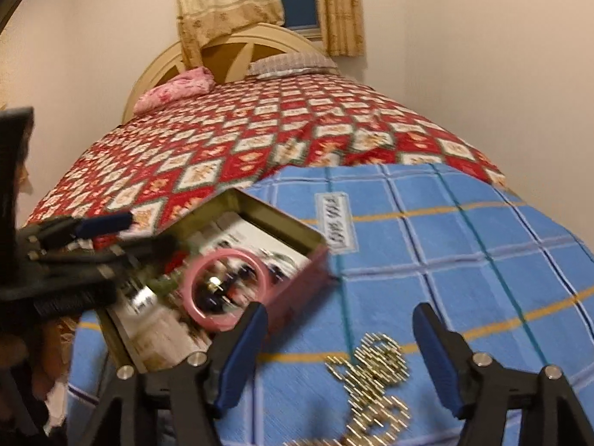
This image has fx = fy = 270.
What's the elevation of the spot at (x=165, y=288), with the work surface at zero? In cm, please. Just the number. 3.6
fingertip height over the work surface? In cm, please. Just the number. 7.8
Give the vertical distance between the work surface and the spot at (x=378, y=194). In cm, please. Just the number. 0.0
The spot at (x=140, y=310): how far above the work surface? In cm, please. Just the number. 1.9
